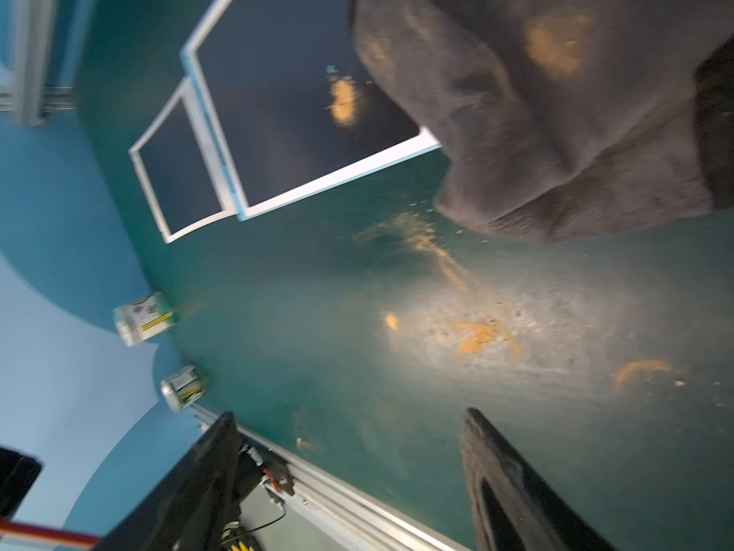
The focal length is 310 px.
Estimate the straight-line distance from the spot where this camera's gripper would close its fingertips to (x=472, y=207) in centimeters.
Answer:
11.2

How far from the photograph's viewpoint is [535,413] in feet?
0.792

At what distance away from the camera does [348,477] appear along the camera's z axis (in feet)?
1.415

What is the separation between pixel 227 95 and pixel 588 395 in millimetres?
398

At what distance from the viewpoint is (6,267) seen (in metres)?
0.535

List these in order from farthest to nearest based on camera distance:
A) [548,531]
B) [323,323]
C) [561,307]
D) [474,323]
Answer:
[323,323] → [474,323] → [561,307] → [548,531]

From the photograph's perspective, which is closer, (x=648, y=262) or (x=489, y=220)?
(x=489, y=220)

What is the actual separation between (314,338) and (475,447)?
293mm

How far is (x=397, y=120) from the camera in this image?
220 mm

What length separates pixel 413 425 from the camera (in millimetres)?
321

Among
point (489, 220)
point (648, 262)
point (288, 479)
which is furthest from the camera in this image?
point (288, 479)

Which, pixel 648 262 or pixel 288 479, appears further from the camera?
pixel 288 479

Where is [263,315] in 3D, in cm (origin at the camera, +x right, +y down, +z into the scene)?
(-14.6, 5.0, 42.1)

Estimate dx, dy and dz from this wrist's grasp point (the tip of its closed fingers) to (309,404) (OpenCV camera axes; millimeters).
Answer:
(-74, 119, 332)

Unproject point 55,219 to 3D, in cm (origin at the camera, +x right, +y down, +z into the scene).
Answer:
(-65.1, -10.9, 58.5)

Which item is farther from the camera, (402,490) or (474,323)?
(402,490)

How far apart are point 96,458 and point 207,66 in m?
0.791

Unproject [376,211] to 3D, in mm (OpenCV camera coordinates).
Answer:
(7, -51, 258)

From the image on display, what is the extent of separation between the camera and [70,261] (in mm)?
604

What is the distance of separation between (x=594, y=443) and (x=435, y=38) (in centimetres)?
25.6

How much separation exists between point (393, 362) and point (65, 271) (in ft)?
2.391

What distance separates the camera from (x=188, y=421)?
784 millimetres

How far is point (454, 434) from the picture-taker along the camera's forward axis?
29.3 cm

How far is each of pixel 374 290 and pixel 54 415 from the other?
75.9 cm

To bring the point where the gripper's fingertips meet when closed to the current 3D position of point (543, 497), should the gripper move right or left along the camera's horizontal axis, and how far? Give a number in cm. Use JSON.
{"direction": "right", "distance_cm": 4.4}

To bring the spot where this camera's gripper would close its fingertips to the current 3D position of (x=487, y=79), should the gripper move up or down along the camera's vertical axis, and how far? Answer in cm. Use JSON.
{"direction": "up", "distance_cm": 13.5}

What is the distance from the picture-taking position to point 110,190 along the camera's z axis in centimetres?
64.1
